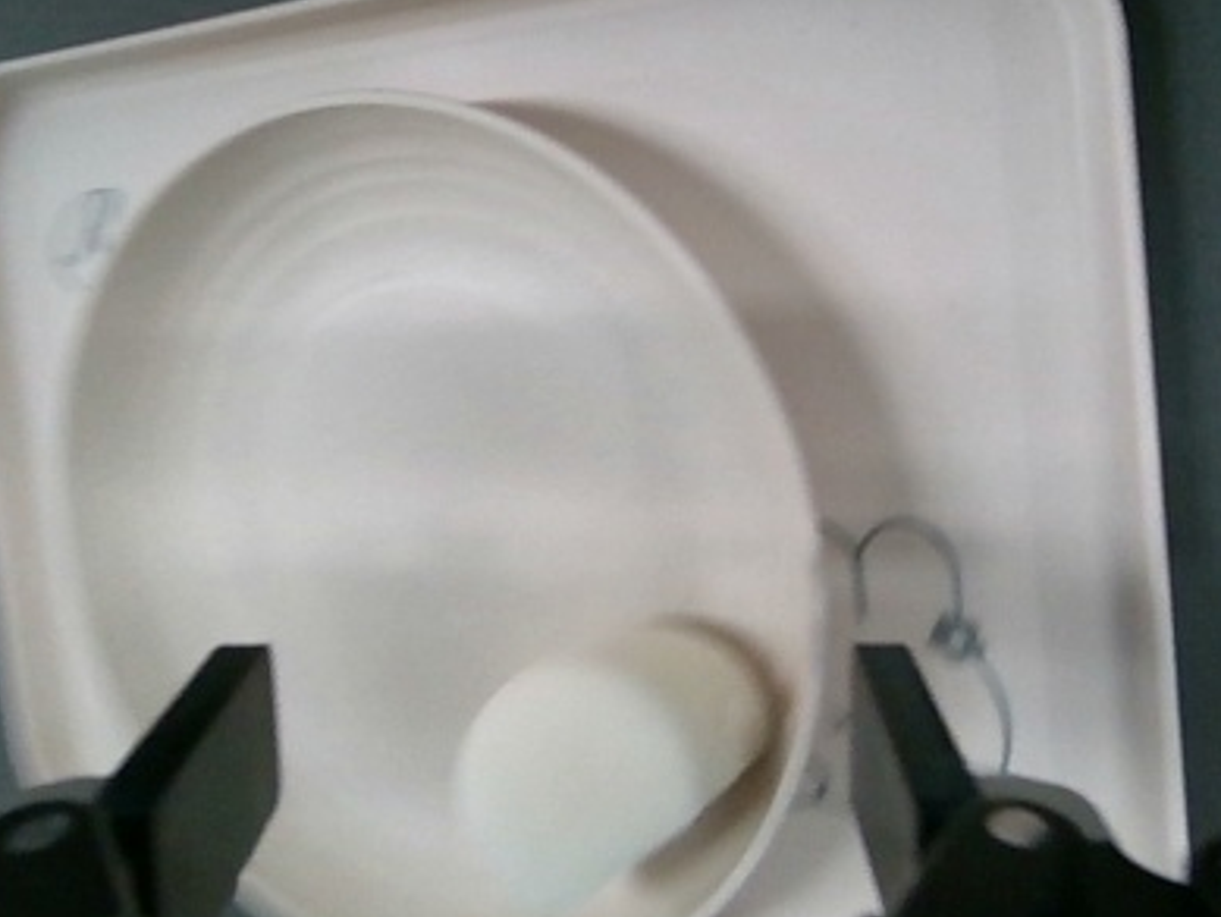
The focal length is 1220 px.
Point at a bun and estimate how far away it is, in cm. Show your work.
Position in the image: (607, 767)
Edge pixels: (484, 846), (736, 644)
Size in the image = sqrt((736 - 484)^2 + (846 - 644)^2) = 323 px
True size: about 6.5 cm
Distance from the camera = focal length * true size / size in the image = 1220 * 6.5 / 323 = 24.6 cm
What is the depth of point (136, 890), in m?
0.116
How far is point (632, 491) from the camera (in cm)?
26.2
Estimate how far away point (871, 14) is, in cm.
23.1
